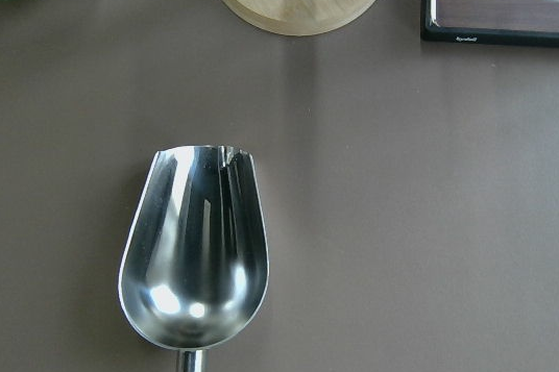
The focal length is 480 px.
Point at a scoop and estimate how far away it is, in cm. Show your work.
Pixel: (192, 287)
Opposite edges: (119, 276), (254, 313)
Apparent size = √((254 − 119)² + (313 − 276)²) = 140 px
True size ≈ 9.1 cm
Depth = focal length × true size ÷ apparent size = 480 × 9.1 ÷ 140 = 31.2 cm
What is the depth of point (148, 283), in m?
0.32
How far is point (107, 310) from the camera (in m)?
0.35
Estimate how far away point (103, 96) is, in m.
0.37
